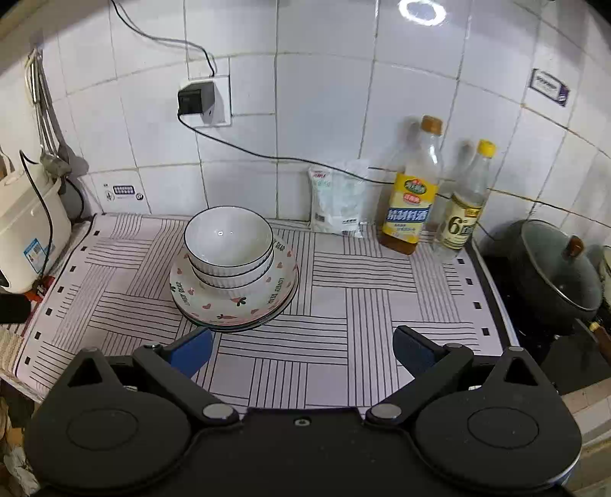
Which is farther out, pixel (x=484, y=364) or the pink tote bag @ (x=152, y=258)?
I don't see a pink tote bag.
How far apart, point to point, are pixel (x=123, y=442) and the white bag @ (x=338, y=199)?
I'd say 49.1 centimeters.
